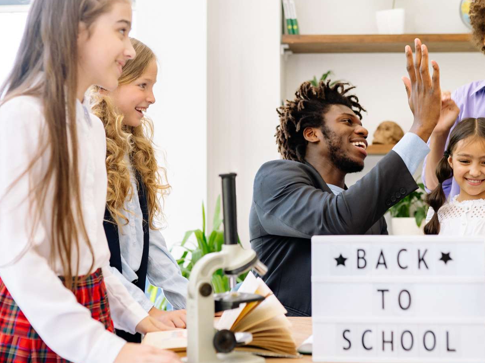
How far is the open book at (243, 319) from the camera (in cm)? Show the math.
Edge pixels: (143, 340), (296, 345)
Real size ~ 26.0 cm
Apparent size = sqrt((296 - 143)**2 + (345 - 340)**2) = 153 px
Focal length ~ 640 px
Depth = focal length * real size / apparent size = 640 * 26.0 / 153 = 108.8 cm
